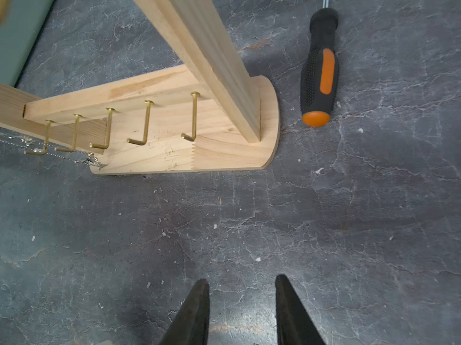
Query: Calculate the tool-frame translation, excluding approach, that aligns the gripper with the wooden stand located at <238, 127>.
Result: 0.3 centimeters to the left and 4.7 centimeters up
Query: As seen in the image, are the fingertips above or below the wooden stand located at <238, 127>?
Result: below
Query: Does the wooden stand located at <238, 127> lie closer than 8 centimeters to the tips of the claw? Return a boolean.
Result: false
